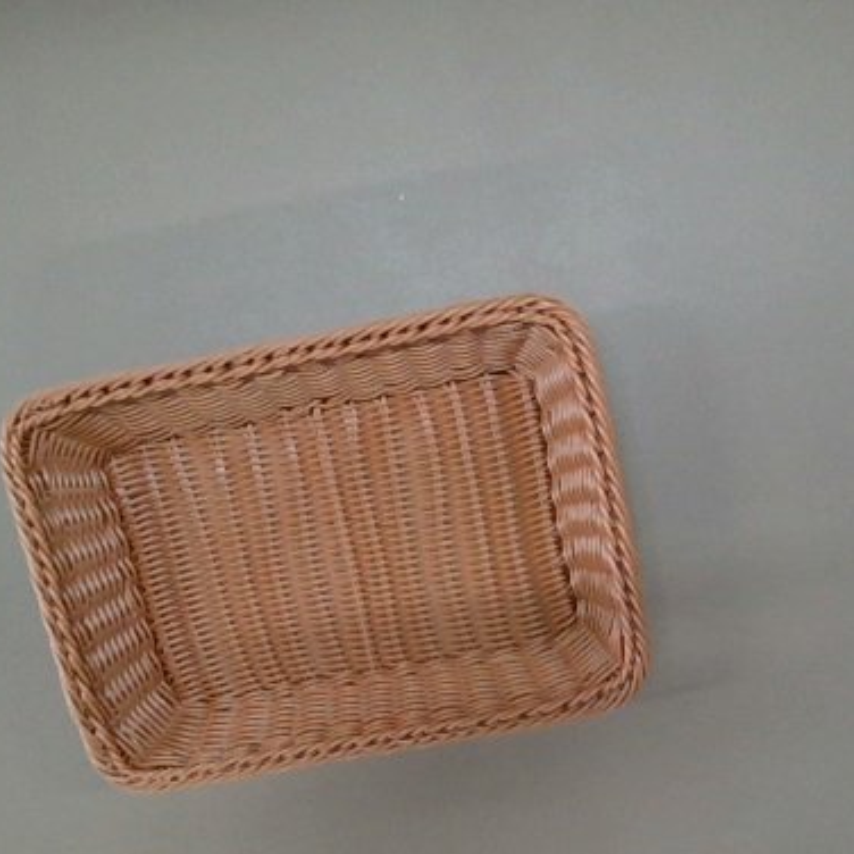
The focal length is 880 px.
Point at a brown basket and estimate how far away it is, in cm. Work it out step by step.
Pixel: (346, 543)
Edge pixels: (42, 606), (621, 490)
Size in the image = √((621 − 42)² + (606 − 490)²) = 591 px
Real size ≈ 34.4 cm
Distance = focal length × real size ÷ size in the image = 880 × 34.4 ÷ 591 = 51.2 cm
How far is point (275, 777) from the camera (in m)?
0.594
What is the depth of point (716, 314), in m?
0.543
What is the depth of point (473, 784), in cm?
59.3
